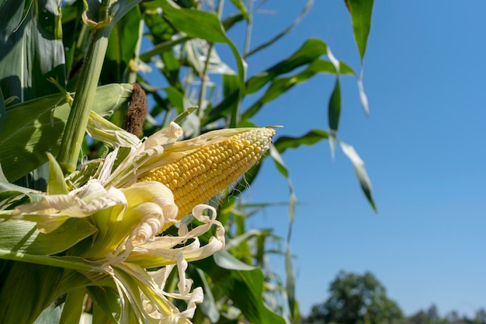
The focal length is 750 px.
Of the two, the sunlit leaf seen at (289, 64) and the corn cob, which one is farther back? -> the sunlit leaf
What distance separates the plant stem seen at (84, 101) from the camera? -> 2.7 ft
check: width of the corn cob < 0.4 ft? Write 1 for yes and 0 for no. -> 1
